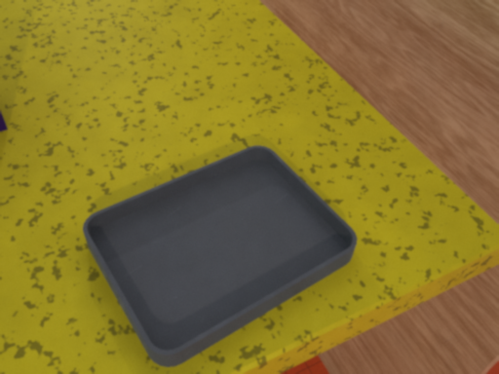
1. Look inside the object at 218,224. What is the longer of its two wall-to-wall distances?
13 cm
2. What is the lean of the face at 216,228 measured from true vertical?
90 deg
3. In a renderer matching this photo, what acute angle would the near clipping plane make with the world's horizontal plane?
43 deg
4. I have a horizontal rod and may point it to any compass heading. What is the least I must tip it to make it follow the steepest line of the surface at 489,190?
90 deg
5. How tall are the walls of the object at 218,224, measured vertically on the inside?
1 cm
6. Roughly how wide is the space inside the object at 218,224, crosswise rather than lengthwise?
10 cm
